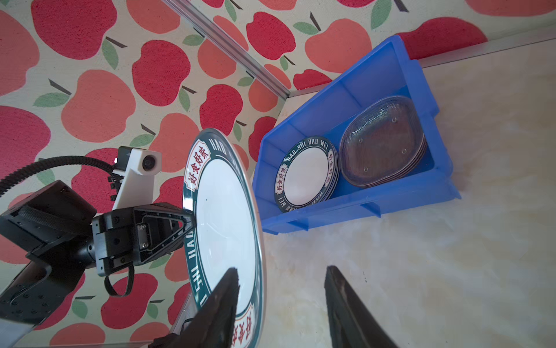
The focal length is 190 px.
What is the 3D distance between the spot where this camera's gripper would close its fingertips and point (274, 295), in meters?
0.385

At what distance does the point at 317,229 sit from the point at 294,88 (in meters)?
0.542

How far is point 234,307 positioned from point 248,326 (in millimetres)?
56

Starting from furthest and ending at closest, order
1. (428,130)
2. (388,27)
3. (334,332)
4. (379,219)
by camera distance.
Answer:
(388,27) > (379,219) > (428,130) > (334,332)

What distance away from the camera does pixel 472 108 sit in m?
0.273

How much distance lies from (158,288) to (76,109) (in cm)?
59.0

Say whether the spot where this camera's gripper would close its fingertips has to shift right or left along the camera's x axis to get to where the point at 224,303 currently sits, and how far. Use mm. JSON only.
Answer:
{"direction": "left", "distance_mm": 22}

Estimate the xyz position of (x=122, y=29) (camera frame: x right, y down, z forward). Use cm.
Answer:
(-44.2, -35.5, 53.9)

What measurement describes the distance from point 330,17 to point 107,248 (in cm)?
52.6

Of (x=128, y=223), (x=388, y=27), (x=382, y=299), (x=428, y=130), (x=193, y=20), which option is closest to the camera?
(x=428, y=130)

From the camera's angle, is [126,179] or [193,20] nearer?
[126,179]

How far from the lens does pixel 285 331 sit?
363mm

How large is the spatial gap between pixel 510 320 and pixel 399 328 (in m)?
0.104

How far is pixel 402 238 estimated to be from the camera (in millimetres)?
277

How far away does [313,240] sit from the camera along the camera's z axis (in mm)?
395

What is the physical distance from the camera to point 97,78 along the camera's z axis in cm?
52.9

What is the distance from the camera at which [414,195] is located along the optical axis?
0.797ft

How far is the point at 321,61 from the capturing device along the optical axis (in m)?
0.548

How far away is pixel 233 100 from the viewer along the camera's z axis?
72.5 cm

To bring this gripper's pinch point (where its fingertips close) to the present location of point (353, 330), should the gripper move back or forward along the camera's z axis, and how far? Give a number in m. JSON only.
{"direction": "back", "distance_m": 0.035}

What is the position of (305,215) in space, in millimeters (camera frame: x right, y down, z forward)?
(38, 74, 309)

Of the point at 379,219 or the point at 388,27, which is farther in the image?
the point at 388,27

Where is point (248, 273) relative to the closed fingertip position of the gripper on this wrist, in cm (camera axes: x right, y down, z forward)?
(-2.3, 2.4, 5.0)

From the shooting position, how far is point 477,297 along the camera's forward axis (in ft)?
0.671

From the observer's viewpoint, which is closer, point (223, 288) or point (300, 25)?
point (223, 288)

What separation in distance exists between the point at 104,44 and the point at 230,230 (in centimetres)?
66.2

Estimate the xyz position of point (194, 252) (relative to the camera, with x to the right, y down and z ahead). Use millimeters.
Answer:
(-103, 97, 232)
